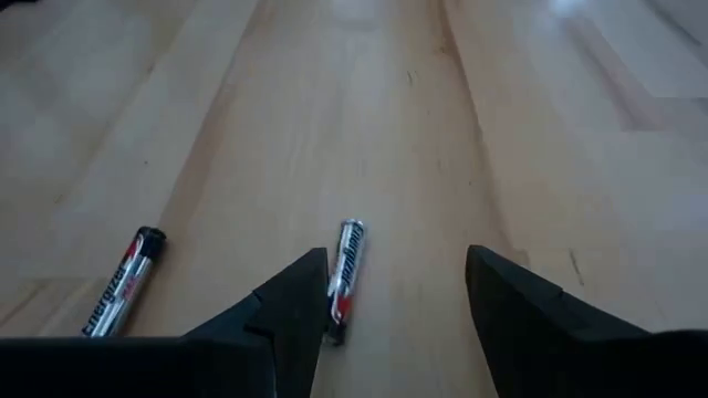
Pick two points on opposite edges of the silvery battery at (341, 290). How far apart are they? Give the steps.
True span ~ 4.4 cm
Endpoints: (330, 343), (356, 220)
Span in the image = sqrt((356 - 330)**2 + (343 - 220)**2) = 126 px
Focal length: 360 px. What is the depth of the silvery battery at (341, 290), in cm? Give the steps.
Depth = focal length * true span / span in the image = 360 * 4.4 / 126 = 12.6 cm
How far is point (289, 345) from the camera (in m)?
0.069
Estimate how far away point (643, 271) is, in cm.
12.5
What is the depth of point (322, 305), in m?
0.094
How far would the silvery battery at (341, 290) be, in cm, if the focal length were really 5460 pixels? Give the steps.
Depth = focal length * true span / span in the image = 5460 * 4.4 / 126 = 190.7 cm
